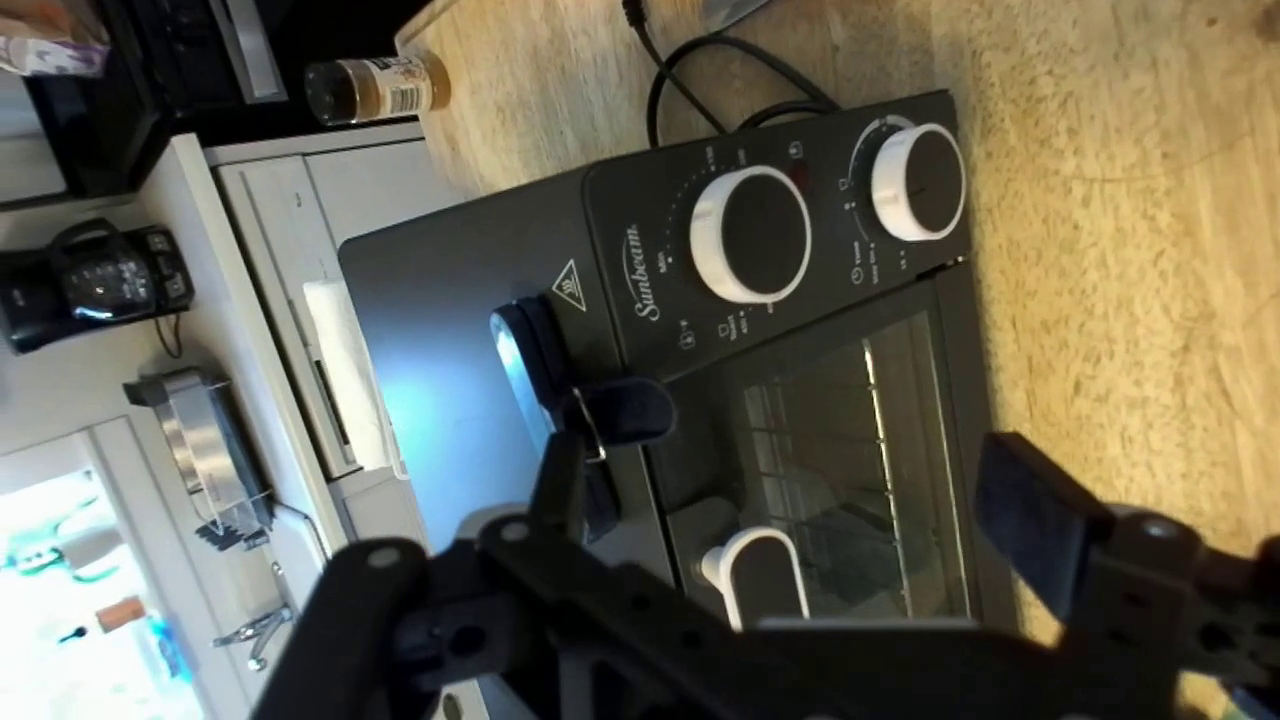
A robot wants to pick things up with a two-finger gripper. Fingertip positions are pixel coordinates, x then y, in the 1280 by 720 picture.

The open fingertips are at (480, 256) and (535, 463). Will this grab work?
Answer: No

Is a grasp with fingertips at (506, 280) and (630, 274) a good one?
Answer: No

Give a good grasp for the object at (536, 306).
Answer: [[532, 253], [619, 481]]

